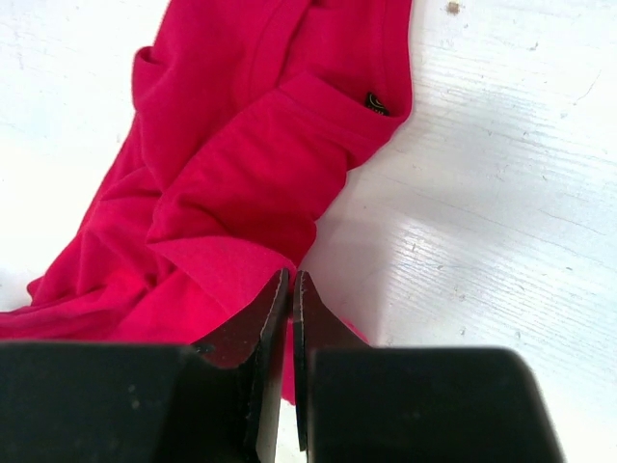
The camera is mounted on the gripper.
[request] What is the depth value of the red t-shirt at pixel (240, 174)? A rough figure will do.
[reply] Approx. 22 cm
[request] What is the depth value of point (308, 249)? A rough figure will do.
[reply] Approx. 24 cm
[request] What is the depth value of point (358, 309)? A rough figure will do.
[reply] Approx. 26 cm
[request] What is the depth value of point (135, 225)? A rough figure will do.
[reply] Approx. 26 cm
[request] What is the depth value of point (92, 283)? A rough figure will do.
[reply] Approx. 32 cm
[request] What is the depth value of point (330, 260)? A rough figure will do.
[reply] Approx. 25 cm
